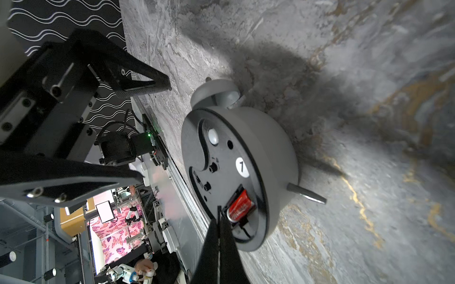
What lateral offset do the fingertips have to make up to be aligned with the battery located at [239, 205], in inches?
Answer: right by 0.5 inches
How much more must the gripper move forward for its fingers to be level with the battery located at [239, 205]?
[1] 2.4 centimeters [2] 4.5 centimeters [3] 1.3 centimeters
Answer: [1]
